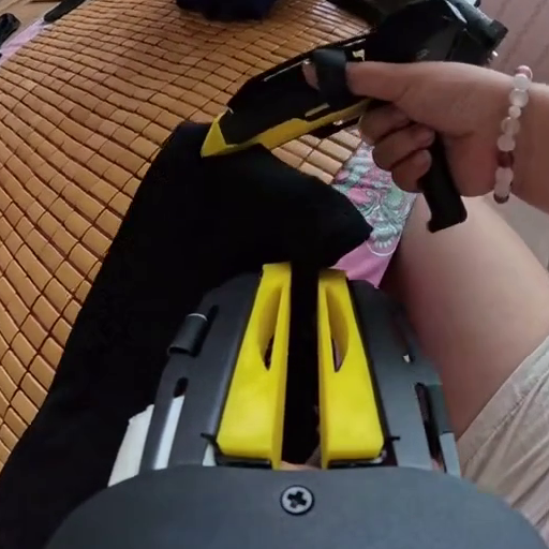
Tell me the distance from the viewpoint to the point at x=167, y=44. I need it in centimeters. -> 53.1 centimeters
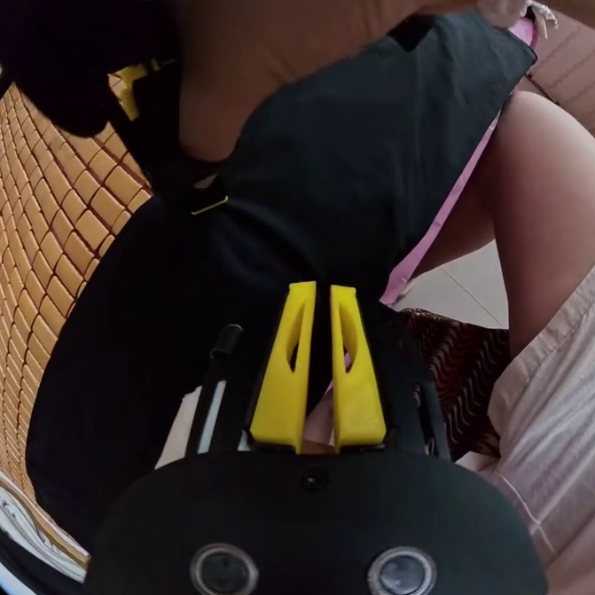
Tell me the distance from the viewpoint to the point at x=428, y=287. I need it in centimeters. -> 87.3 centimeters
